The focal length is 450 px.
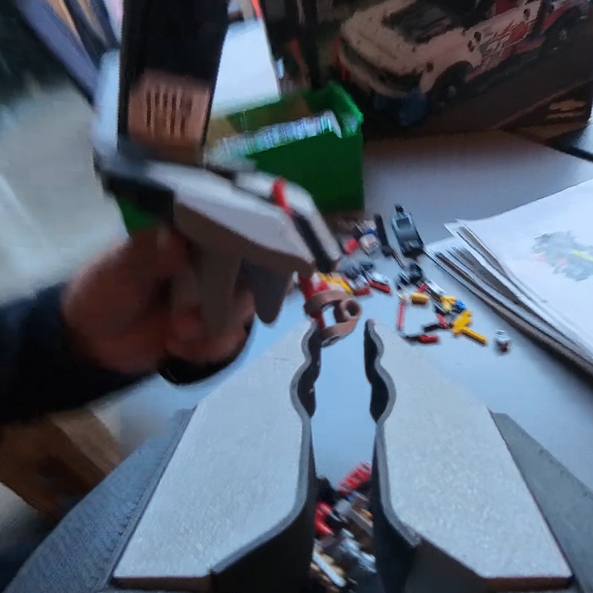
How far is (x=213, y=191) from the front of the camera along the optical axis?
0.189 metres

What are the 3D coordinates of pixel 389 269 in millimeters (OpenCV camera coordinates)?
(98, -22, 461)

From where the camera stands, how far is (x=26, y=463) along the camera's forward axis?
103.4 cm

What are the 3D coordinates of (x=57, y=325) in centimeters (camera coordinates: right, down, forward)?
(-14.0, 2.2, 28.7)

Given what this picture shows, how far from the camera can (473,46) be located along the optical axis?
658mm

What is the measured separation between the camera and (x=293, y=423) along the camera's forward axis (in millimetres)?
90

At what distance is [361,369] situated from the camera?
35.2cm

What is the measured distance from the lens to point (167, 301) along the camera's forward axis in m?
0.251

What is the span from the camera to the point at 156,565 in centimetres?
6.2

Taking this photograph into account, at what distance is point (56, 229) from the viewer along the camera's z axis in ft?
10.042

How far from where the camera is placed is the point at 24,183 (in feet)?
13.540

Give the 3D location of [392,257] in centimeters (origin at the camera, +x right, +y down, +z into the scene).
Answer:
(10.5, -3.6, 48.0)
